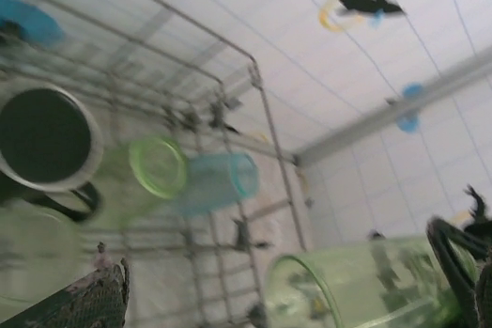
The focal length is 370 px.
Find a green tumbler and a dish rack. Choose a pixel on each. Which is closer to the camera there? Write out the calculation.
Green tumbler: at (349, 308), depth ≈ 19.9 cm
Dish rack: at (141, 90), depth ≈ 53.1 cm
Compare the depths: 19.9 < 53.1
Answer: green tumbler
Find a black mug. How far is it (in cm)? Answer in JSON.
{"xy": [49, 134], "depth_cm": 26.6}
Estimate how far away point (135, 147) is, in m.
0.34
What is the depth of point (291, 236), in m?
0.72
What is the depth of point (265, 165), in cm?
75.8
